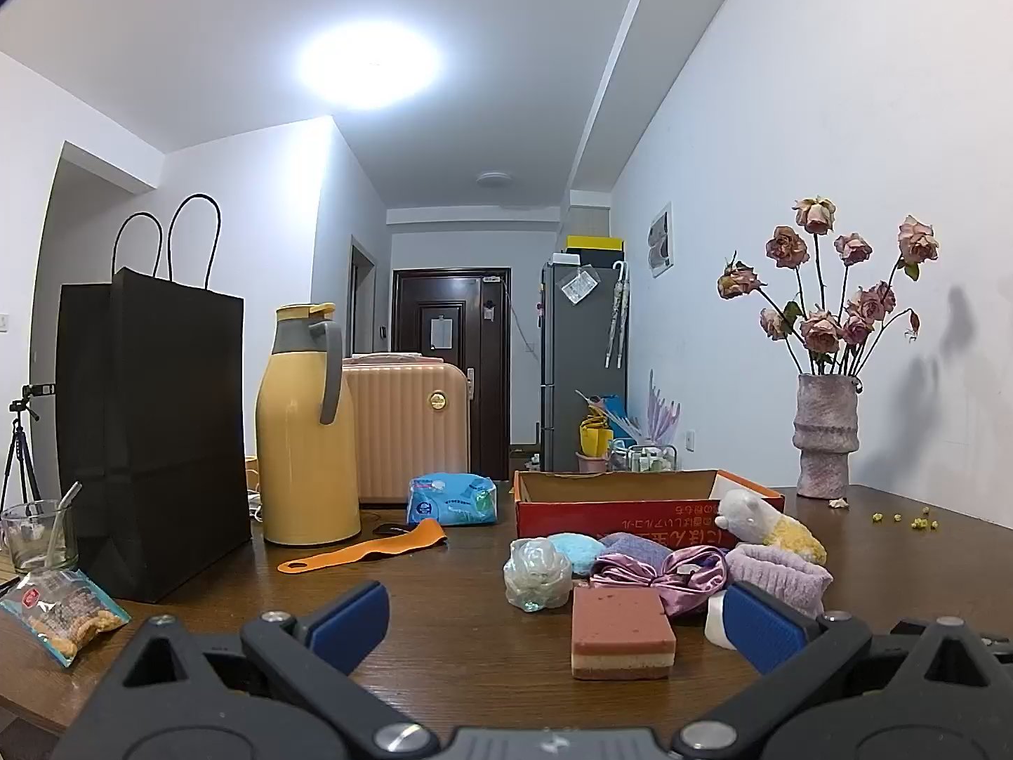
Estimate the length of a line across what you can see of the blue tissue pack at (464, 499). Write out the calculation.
Real span ~ 12.8 cm
Endpoints: (407, 499), (496, 499)
Span in the image = 496 - 407 = 89 px
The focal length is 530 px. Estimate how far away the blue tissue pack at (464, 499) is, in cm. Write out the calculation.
Distance = focal length * real span / span in the image = 530 * 12.8 / 89 = 76.2 cm
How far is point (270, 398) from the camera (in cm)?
57.6
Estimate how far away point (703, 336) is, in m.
2.089
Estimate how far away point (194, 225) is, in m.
2.504
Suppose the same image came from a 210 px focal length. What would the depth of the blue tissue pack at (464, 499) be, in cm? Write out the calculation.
Distance = focal length * real span / span in the image = 210 * 12.8 / 89 = 30.2 cm
